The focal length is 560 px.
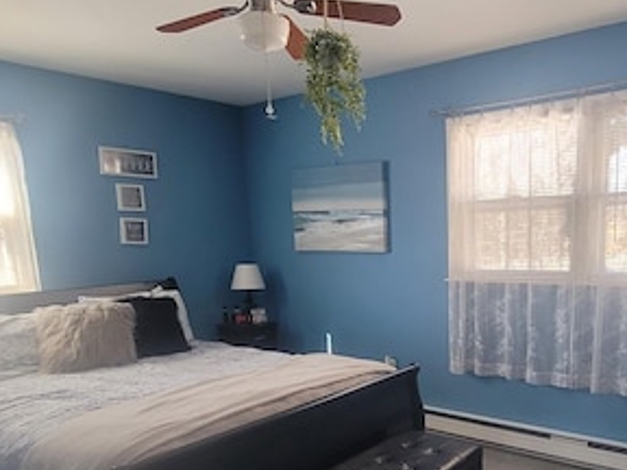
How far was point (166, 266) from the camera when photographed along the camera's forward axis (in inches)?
183

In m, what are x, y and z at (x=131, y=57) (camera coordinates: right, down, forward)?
(-1.01, -0.99, 3.93)

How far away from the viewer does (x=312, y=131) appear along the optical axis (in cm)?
461

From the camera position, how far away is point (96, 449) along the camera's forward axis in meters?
1.99

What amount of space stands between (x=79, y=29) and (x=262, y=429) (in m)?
2.40

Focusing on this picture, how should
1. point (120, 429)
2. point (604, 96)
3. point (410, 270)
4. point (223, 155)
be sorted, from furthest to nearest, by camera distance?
1. point (223, 155)
2. point (410, 270)
3. point (604, 96)
4. point (120, 429)

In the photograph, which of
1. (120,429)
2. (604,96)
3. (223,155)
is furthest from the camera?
(223,155)

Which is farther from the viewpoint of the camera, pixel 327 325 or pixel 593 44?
pixel 327 325

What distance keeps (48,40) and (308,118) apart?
1680 mm

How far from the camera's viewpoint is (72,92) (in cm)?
430

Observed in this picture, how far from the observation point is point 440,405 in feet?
12.4

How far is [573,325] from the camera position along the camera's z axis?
297cm

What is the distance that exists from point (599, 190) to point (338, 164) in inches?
79.0

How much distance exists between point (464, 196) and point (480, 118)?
47 centimetres

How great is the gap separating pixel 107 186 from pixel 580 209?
318 centimetres

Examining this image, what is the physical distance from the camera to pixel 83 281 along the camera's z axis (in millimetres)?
4229

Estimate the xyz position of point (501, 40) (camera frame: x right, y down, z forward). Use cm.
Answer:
(111, -109, 332)

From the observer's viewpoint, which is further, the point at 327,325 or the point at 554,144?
the point at 327,325

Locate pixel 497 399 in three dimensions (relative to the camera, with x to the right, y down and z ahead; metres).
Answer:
(1.23, 1.09, 3.44)

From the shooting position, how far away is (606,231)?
2875 millimetres

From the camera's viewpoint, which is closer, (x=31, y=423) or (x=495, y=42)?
(x=31, y=423)

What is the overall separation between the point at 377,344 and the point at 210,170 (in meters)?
1.97

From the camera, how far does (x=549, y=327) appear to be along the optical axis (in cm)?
314
